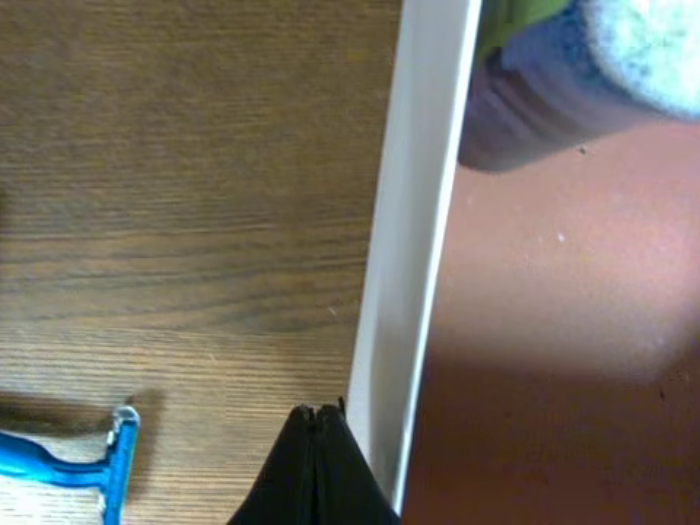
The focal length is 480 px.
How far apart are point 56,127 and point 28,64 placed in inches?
0.90

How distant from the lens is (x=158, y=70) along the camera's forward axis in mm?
156

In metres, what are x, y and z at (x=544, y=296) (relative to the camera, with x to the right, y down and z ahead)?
(0.069, 0.012, 0.171)

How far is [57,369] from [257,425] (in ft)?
0.246

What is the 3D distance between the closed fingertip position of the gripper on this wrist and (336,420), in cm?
1.2

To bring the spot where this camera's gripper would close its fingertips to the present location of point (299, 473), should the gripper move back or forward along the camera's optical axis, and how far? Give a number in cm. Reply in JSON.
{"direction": "back", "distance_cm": 2.8}

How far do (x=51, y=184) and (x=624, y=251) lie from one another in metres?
0.202

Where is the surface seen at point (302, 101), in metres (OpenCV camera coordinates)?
(-0.016, -0.055, 0.160)

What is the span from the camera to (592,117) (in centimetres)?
8.7

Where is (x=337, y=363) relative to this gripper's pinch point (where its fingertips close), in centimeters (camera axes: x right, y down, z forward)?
(0.2, 0.2, 7.4)

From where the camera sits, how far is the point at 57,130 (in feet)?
0.512

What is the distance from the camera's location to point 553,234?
17.0cm

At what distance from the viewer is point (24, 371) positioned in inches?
6.43

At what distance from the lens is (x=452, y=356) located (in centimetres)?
17.1

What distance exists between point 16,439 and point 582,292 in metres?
0.204

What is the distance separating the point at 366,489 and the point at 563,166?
14.1 cm

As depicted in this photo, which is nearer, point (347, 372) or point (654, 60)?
point (654, 60)

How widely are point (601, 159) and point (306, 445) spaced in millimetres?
146

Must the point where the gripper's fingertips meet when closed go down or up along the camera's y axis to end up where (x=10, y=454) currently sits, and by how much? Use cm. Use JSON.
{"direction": "down", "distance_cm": 3.1}

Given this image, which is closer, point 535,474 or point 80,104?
point 80,104

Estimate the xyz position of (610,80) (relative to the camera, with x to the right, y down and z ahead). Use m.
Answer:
(0.039, -0.027, 0.073)

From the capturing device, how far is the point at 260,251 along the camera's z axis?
16.4 cm

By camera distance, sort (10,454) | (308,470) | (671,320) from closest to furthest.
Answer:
(308,470) → (10,454) → (671,320)

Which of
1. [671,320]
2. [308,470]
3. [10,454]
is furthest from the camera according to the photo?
[671,320]

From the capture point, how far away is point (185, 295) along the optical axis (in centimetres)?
16.4

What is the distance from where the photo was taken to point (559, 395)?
0.174m

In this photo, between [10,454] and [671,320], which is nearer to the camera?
[10,454]
